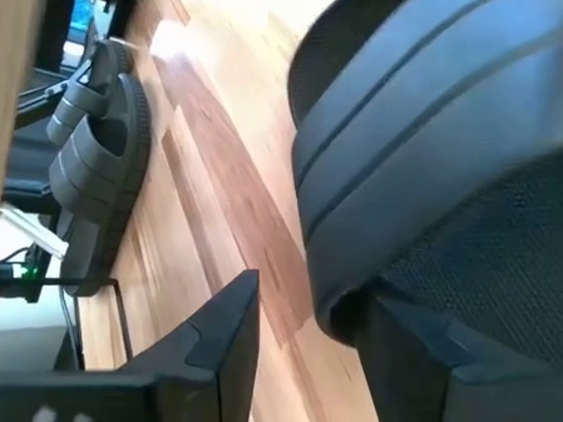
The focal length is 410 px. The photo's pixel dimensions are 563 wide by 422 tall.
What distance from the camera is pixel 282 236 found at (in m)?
0.22

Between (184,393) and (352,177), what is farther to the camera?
(352,177)

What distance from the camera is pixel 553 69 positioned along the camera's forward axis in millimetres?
72

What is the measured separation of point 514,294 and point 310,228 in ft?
0.24

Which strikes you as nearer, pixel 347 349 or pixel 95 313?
pixel 347 349

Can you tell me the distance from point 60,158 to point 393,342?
41.9 cm

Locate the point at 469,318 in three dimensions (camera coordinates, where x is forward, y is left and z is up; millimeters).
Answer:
(137, -63, -36)

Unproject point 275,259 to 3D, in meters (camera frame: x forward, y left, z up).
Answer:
(0.227, 0.004, -0.027)

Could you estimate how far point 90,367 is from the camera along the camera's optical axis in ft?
1.56

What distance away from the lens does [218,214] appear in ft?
0.92

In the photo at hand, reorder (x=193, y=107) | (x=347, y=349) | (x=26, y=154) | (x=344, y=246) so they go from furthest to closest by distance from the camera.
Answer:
(x=26, y=154) > (x=193, y=107) > (x=347, y=349) > (x=344, y=246)

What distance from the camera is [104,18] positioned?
48.8cm

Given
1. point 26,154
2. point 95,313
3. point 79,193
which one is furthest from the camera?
point 26,154

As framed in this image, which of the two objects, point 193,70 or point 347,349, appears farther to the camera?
point 193,70

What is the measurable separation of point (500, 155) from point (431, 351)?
0.118 feet

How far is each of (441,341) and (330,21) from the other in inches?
5.07

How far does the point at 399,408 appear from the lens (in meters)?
0.07

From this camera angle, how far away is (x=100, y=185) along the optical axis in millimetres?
383

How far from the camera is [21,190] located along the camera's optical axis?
2.044 feet

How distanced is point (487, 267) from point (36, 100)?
60.6 centimetres

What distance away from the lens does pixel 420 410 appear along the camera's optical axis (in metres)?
0.07

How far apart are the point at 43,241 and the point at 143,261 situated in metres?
0.33

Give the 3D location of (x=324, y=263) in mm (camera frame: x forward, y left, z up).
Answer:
(99, -10, -13)
